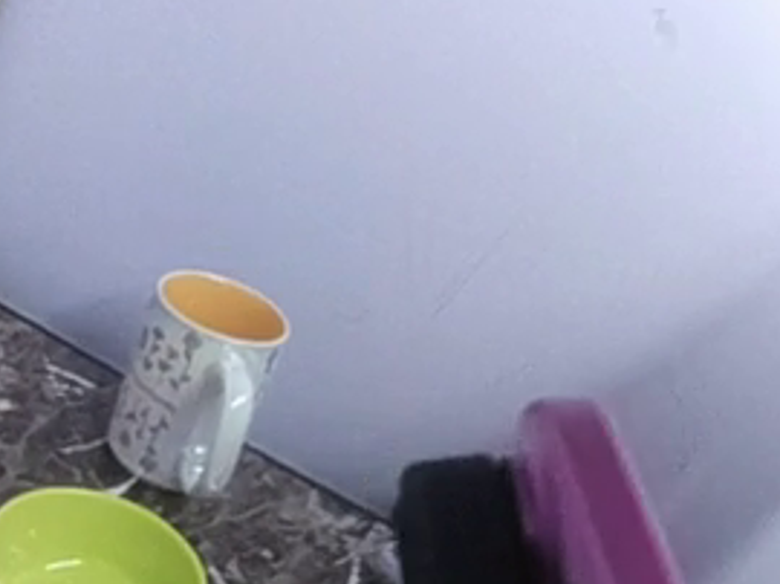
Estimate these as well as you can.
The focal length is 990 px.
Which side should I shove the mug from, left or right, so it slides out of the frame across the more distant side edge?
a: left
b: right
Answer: a: left
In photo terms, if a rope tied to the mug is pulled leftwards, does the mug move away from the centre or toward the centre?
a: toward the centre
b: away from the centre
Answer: b: away from the centre
